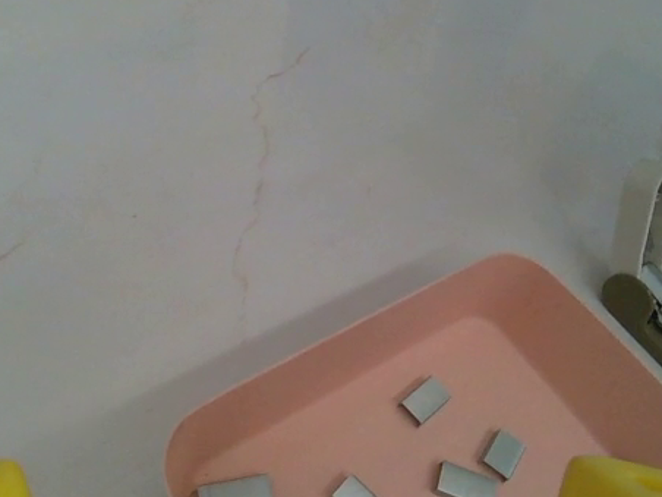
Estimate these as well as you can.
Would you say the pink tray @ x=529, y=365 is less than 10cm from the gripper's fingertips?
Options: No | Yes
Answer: No
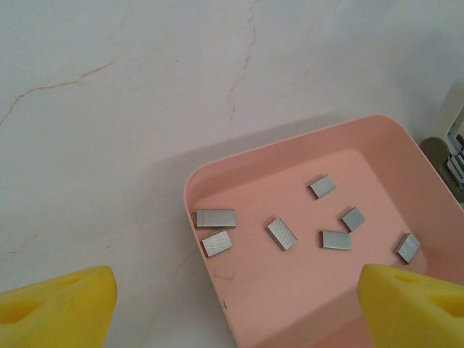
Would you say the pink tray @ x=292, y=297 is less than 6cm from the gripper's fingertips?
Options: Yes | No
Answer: No
